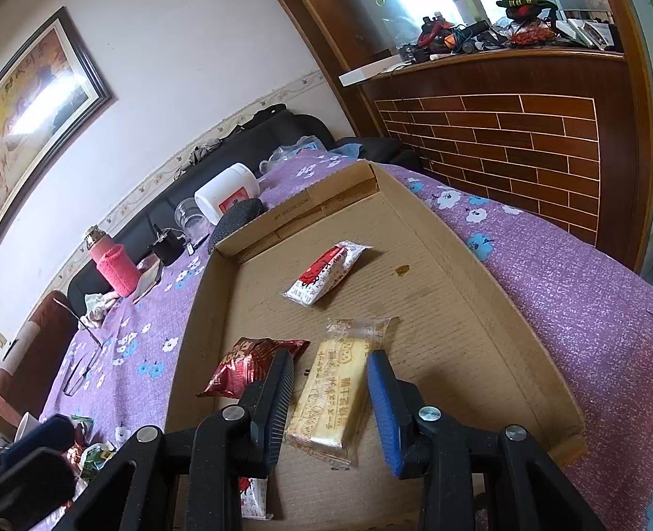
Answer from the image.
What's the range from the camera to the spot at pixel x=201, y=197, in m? It's 0.493 metres away.
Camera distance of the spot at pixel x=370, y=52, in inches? 44.8 inches from the camera.
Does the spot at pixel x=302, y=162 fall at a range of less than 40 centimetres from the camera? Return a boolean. False
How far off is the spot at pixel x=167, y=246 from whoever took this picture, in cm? Looks like 55.0 centimetres.
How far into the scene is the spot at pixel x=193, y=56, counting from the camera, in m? Around 1.272 metres.
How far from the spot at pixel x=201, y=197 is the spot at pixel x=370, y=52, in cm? Roughly 120.1 centimetres in a straight line.
